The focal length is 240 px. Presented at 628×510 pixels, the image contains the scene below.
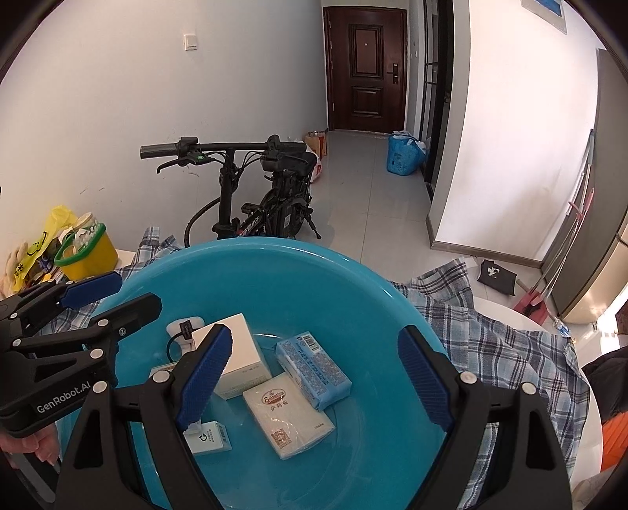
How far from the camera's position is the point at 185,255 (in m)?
0.235

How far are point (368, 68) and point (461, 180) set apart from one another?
283.2cm

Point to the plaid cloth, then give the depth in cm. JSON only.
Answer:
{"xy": [510, 345], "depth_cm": 22.1}

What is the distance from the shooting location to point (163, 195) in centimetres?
84.3

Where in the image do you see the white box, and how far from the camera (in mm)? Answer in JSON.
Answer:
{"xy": [240, 333], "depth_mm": 208}

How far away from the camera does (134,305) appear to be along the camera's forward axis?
0.381ft

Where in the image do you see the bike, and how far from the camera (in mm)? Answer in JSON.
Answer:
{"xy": [270, 212], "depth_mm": 1039}

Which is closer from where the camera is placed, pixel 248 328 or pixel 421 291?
pixel 248 328

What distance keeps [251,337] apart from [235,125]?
141.9 centimetres

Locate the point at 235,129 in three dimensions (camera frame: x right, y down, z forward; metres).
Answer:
(-0.465, -0.801, 1.248)

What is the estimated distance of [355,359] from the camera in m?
0.207

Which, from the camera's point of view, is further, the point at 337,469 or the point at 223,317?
the point at 223,317

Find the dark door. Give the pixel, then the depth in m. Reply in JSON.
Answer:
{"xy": [366, 66], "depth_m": 2.600}

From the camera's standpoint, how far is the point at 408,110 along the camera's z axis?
274.1 centimetres

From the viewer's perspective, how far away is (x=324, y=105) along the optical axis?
3.014 metres

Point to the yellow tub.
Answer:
[90, 255]

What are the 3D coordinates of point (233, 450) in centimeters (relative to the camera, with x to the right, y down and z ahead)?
(-7.6, 18.1, 17.0)

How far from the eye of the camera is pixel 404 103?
2.843 m

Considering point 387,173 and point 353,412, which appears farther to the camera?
point 387,173

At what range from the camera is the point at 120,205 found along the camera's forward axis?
0.637m

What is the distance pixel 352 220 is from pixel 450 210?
693 millimetres

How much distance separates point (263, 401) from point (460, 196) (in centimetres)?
138.7
